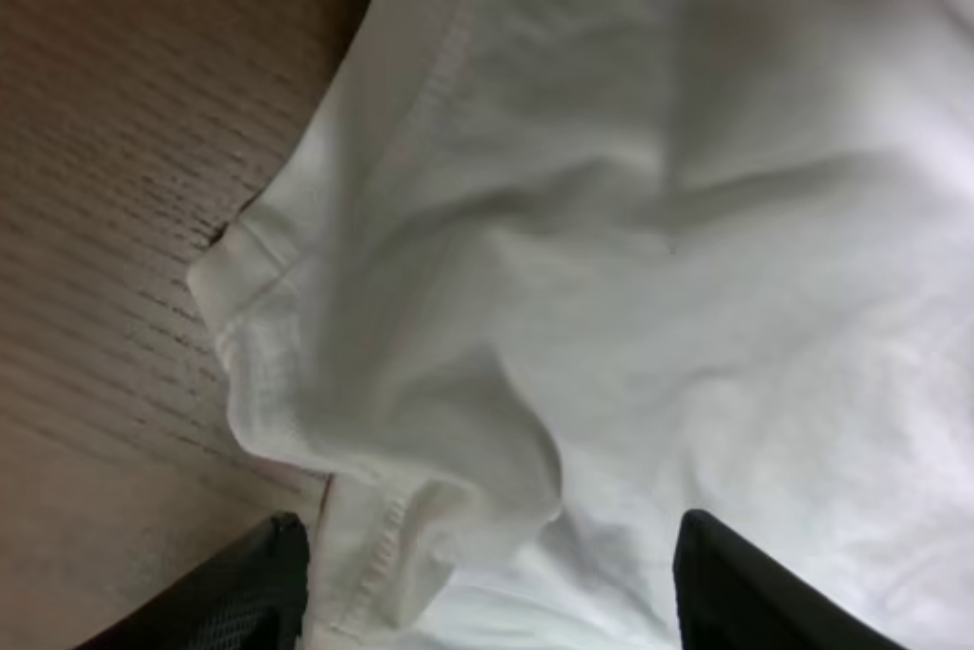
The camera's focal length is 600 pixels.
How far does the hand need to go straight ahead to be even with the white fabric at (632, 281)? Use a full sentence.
The white fabric at (632, 281) lies ahead of the gripper tips, along the gripper axis, by 67 mm.
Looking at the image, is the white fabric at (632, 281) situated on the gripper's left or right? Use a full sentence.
Aligning the TCP with the white fabric at (632, 281) requires a shift to the right.
